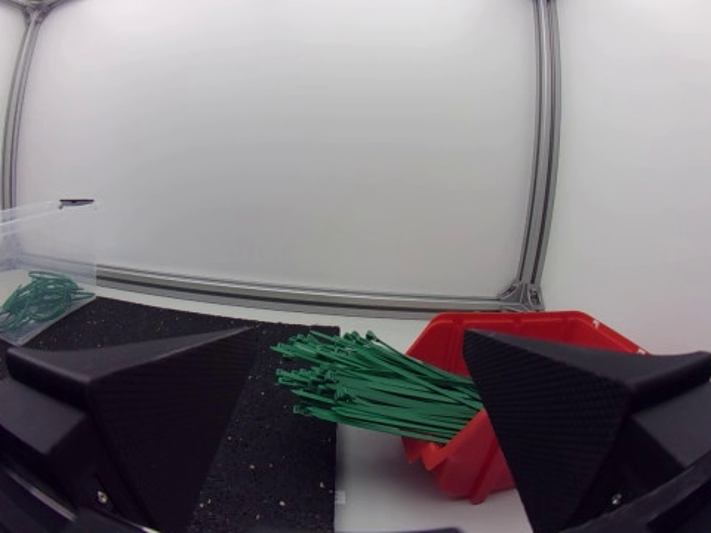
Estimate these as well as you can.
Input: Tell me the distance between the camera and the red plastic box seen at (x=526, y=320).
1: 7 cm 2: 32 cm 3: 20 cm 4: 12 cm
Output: 2
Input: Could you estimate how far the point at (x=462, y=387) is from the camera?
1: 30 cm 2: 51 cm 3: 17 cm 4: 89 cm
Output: 1
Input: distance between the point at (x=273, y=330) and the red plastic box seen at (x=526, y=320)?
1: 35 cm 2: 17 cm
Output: 1
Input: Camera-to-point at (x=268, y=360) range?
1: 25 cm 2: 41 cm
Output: 2
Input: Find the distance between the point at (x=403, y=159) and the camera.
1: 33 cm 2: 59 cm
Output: 2
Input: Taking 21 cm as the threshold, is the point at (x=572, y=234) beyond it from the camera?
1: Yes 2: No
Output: 1
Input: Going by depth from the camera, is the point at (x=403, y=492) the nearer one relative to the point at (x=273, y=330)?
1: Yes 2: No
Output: 1
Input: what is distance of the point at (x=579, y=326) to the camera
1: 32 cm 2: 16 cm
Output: 1
